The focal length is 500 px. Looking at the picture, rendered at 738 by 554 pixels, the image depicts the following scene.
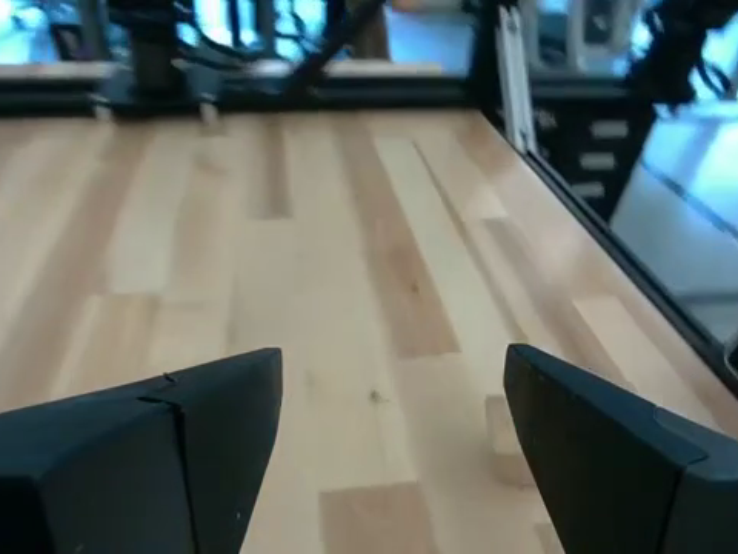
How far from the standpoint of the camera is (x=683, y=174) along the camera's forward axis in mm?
2391

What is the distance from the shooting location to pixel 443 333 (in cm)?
30.5

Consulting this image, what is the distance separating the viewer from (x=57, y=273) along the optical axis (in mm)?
320

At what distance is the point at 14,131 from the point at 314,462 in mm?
469

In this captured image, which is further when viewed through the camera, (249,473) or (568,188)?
(568,188)

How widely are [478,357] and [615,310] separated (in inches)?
4.34

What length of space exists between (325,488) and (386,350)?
9.1 centimetres

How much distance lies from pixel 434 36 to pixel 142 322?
3746mm

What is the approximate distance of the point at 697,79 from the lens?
0.635 metres

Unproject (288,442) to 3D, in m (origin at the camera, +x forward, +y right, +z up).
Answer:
(0.238, -0.039, -0.080)

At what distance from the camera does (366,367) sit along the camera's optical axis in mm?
279

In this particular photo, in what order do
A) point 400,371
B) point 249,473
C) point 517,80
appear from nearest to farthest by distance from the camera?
point 249,473
point 400,371
point 517,80

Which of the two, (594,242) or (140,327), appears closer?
(140,327)

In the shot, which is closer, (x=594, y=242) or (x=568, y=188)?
(x=594, y=242)

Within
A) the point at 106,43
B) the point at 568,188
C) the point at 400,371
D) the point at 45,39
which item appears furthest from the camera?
the point at 45,39

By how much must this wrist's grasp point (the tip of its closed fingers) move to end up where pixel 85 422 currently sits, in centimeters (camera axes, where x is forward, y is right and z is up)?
(-5.9, -3.5, 0.5)

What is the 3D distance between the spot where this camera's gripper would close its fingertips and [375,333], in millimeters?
191

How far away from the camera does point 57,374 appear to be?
25.8 centimetres

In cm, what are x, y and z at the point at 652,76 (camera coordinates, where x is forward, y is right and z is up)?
(62.6, 34.9, 24.7)

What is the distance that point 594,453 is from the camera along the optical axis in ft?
0.246

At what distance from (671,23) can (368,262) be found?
0.506 m

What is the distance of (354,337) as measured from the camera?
0.296 m

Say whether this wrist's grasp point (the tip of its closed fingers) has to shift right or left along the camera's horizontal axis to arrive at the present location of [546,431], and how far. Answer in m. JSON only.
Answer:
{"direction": "right", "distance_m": 0.026}

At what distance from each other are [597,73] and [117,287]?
0.624m

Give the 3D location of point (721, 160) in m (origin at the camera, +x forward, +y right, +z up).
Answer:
(2.511, 1.734, 0.570)

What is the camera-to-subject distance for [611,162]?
65.9 cm

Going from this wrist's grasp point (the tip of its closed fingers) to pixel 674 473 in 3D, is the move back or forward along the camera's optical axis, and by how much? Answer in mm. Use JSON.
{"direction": "back", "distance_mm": 50}
